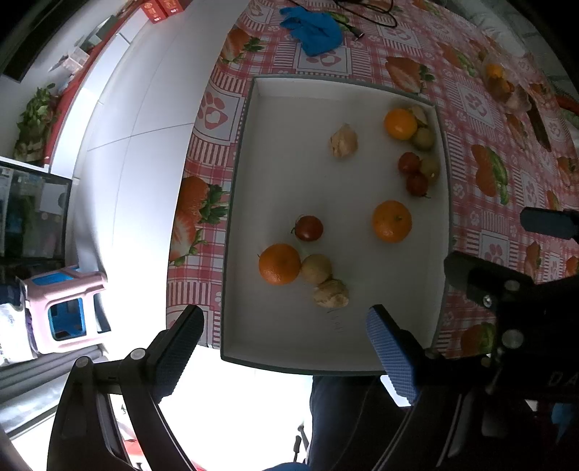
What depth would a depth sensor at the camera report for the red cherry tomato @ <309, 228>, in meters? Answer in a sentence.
It's roughly 0.19 m from the lens.
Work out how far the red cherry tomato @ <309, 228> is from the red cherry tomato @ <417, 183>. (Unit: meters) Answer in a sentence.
It's about 0.12 m.
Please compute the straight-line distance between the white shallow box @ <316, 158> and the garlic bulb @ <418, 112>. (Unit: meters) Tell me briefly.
approx 0.13 m
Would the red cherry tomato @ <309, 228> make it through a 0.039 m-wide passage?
yes
